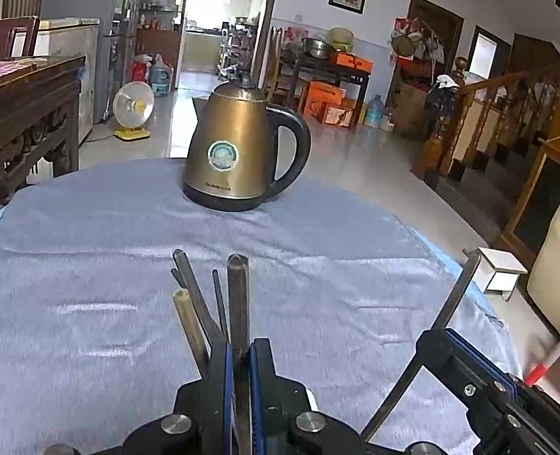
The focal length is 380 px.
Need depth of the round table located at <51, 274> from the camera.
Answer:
About 407 millimeters.
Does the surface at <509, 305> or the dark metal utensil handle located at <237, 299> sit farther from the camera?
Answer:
The surface at <509, 305> is more distant.
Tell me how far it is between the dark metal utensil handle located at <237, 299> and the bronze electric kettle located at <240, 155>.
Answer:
I'd say 523 millimeters.
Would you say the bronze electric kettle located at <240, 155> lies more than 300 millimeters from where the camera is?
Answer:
Yes.
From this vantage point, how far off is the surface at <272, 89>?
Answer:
I'd say 4428 millimeters.
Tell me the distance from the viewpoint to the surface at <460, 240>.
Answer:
Depth: 2365 millimeters.
